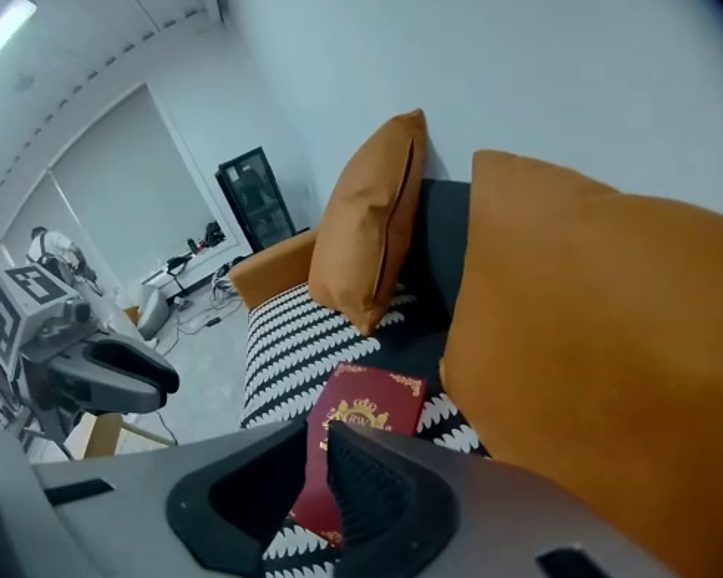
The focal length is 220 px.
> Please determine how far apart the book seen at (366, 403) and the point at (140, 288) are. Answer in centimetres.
320.7 centimetres
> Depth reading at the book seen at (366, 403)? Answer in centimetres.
33.8 centimetres
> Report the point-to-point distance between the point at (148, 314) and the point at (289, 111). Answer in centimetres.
239.6 centimetres
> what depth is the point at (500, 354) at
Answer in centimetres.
23.2 centimetres
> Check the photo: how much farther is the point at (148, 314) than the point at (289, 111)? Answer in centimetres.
27.8 centimetres
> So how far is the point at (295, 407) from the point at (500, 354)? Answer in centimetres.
37.9 centimetres
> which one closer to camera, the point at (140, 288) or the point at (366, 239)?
the point at (366, 239)
